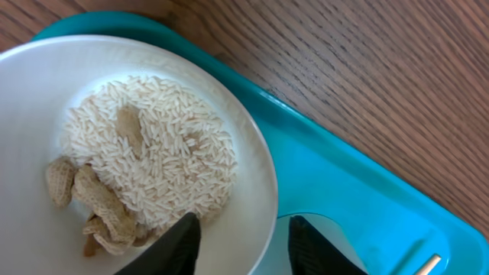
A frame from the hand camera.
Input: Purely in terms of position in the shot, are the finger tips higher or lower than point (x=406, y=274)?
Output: higher
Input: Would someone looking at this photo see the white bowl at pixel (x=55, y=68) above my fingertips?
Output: yes
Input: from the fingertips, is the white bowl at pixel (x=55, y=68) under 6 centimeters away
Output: no
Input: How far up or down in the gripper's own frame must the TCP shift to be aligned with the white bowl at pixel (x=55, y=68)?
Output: 5.5 centimeters up
